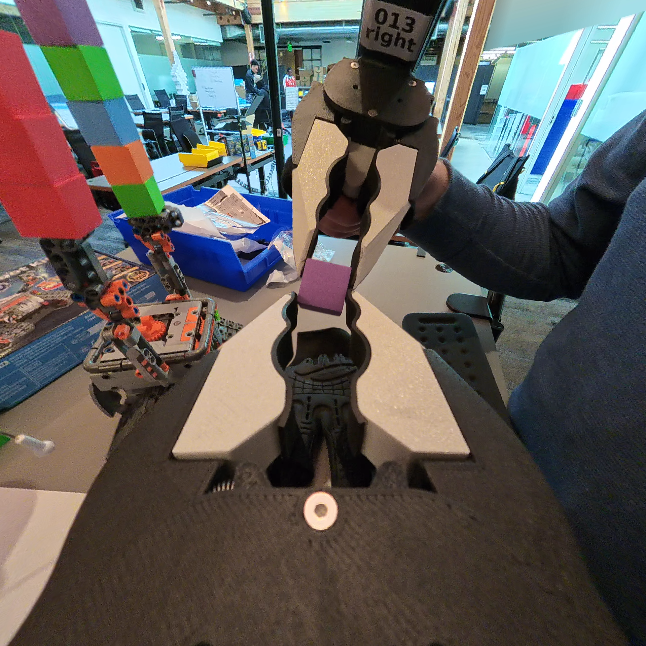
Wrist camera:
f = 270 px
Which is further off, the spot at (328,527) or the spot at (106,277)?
spot at (106,277)
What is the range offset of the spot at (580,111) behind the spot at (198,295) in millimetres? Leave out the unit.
2431
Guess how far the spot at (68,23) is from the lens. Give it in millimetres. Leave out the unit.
152
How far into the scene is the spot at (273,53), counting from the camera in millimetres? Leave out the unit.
1139
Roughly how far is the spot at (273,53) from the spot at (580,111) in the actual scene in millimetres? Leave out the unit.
3656
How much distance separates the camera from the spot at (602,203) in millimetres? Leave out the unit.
275
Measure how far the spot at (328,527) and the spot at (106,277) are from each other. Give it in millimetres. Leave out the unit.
192
